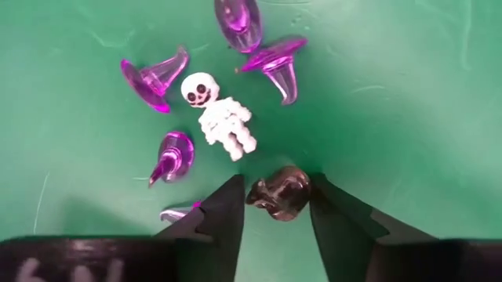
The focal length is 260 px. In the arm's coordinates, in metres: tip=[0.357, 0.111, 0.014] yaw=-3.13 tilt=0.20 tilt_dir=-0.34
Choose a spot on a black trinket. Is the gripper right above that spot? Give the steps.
Black trinket: pixel (280, 192)
Spot straight below the gripper: (278, 185)
Offset right in the picture ≈ 0.002 m
Offset up in the picture ≈ 0.004 m
Picture right, in the arm's axes = (cos(yaw), sin(yaw)) = (cos(-3.13), sin(-3.13)) = (-1.000, -0.012)
Picture up, in the arm's axes = (-sin(yaw), cos(yaw)) = (0.012, -1.000)
Move = offset right · picture right + offset up · picture up = 0.002 · (-1.000, -0.012) + 0.004 · (0.012, -1.000) = (-0.002, -0.004) m
Target = tip + move = (0.357, 0.111) + (-0.002, -0.004) = (0.355, 0.107) m
Distance to move = √((-0.002)² + (-0.004)²) = 0.004 m
Lined up (within 0.02 m)? 0.004 < 0.02, so yes
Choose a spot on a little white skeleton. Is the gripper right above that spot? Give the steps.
Little white skeleton: pixel (220, 117)
Spot straight below the gripper: (278, 185)
Offset right in the picture ≈ -0.022 m
Offset up in the picture ≈ 0.030 m
Picture right, in the arm's axes = (cos(yaw), sin(yaw)) = (cos(-3.13), sin(-3.13)) = (-1.000, -0.012)
Picture up, in the arm's axes = (-sin(yaw), cos(yaw)) = (0.012, -1.000)
Move = offset right · picture right + offset up · picture up = -0.022 · (-1.000, -0.012) + 0.030 · (0.012, -1.000) = (0.022, -0.030) m
Target = tip + move = (0.357, 0.111) + (0.022, -0.030) = (0.379, 0.081) m
Distance to move = √(0.022² + (-0.030)²) = 0.037 m
Lined up (within 0.02 m)? 0.037 ≥ 0.02, so no
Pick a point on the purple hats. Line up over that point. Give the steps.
Purple hats: pixel (271, 63)
Spot straight below the gripper: (278, 185)
Offset right in the picture ≈ -0.003 m
Offset up in the picture ≈ 0.049 m
Picture right, in the arm's axes = (cos(yaw), sin(yaw)) = (cos(-3.13), sin(-3.13)) = (-1.000, -0.012)
Picture up, in the arm's axes = (-sin(yaw), cos(yaw)) = (0.012, -1.000)
Move = offset right · picture right + offset up · picture up = -0.003 · (-1.000, -0.012) + 0.049 · (0.012, -1.000) = (0.004, -0.049) m
Target = tip + move = (0.357, 0.111) + (0.004, -0.049) = (0.361, 0.062) m
Distance to move = √(0.004² + (-0.049)²) = 0.049 m
Lined up before the move (within 0.02 m)? 0.049 ≥ 0.02, so no
